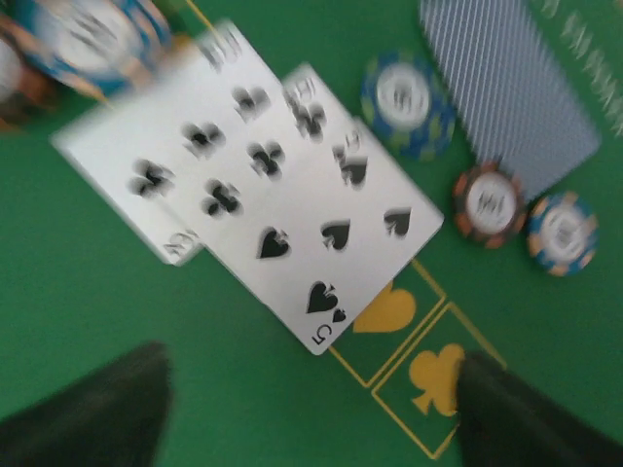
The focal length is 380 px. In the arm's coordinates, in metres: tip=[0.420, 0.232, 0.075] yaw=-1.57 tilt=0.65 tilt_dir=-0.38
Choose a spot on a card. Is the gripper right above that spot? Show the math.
Card: at (332, 235)
Spot straight below the gripper: (275, 338)
Error right in the image ≈ 0.023 m
Error up in the image ≈ 0.043 m
Image right, in the arm's axes = (cos(yaw), sin(yaw)) = (cos(-1.57), sin(-1.57)) = (0.001, -1.000)
Image up, in the arm's axes = (-sin(yaw), cos(yaw)) = (1.000, 0.001)
Move = error right × image right + error up × image up = 0.023 × (0.001, -1.000) + 0.043 × (1.000, 0.001) = (0.043, -0.023) m
Target = tip + move = (0.420, 0.232) + (0.043, -0.023) = (0.463, 0.209) m
Distance to move = √(0.043² + (-0.023)²) = 0.049 m
Lined up (within 0.02 m)? 0.049 ≥ 0.02, so no
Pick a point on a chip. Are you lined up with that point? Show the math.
Chip: at (563, 229)
Spot straight below the gripper: (275, 338)
Error right in the image ≈ 0.143 m
Error up in the image ≈ 0.051 m
Image right, in the arm's axes = (cos(yaw), sin(yaw)) = (cos(-1.57), sin(-1.57)) = (0.001, -1.000)
Image up, in the arm's axes = (-sin(yaw), cos(yaw)) = (1.000, 0.001)
Move = error right × image right + error up × image up = 0.143 × (0.001, -1.000) + 0.051 × (1.000, 0.001) = (0.051, -0.143) m
Target = tip + move = (0.420, 0.232) + (0.051, -0.143) = (0.471, 0.089) m
Distance to move = √(0.051² + (-0.143)²) = 0.152 m
Lined up (within 0.02 m)? 0.152 ≥ 0.02, so no
